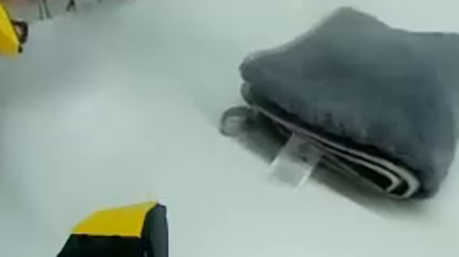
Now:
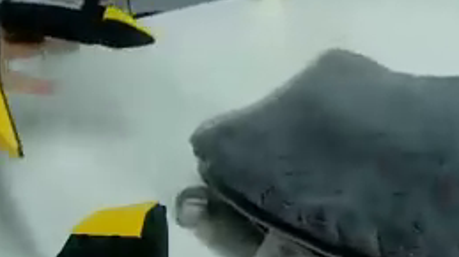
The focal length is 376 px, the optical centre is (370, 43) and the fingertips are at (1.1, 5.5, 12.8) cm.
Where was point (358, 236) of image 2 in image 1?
[354, 130]
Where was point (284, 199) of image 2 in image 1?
[305, 105]
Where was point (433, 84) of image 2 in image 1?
[419, 37]
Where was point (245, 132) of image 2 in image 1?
[278, 62]
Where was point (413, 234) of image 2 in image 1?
[391, 129]
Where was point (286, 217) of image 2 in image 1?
[305, 117]
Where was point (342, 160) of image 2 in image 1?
[347, 82]
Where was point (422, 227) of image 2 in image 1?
[397, 126]
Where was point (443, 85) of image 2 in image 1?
[427, 39]
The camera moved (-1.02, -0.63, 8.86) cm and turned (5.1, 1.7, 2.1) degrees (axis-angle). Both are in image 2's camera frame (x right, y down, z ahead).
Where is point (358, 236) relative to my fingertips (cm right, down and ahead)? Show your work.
Same point in image 1: (354, 130)
Lens distortion: too large to triangulate
Estimated depth ≈ 15.1 cm
Right of the camera ≈ -0.5 cm
Down from the camera ≈ 8.5 cm
Offset = (right, down, depth) - fingertips = (-0.5, 8.5, 15.1) - (1.1, 5.5, 12.8) = (-1.6, 3.0, 2.3) cm
If I closed now, would that point be between the fingertips? no
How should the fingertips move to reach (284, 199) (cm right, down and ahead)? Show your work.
Same point in image 1: (305, 105)
Lens distortion: too large to triangulate
Estimated depth ≈ 16.4 cm
Right of the camera ≈ -4.1 cm
Down from the camera ≈ 7.4 cm
Offset = (right, down, depth) - fingertips = (-4.1, 7.4, 16.4) - (1.1, 5.5, 12.8) = (-5.2, 1.9, 3.6) cm
If I closed now, would that point be between the fingertips? no
